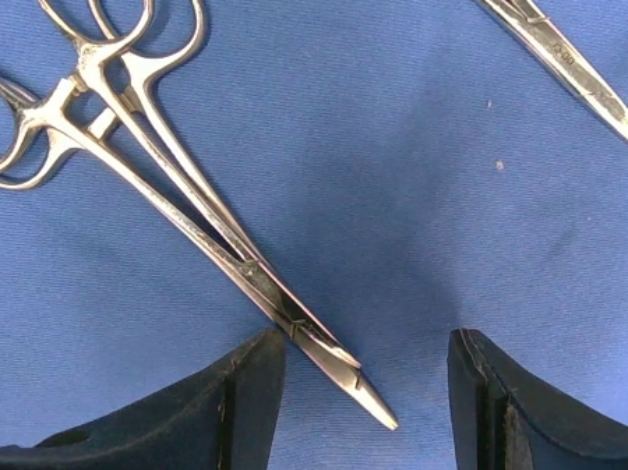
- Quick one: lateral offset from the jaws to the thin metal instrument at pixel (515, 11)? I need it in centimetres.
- Looks like 3.8 centimetres right.
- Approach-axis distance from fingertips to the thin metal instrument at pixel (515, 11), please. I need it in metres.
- 0.050 metres or so.
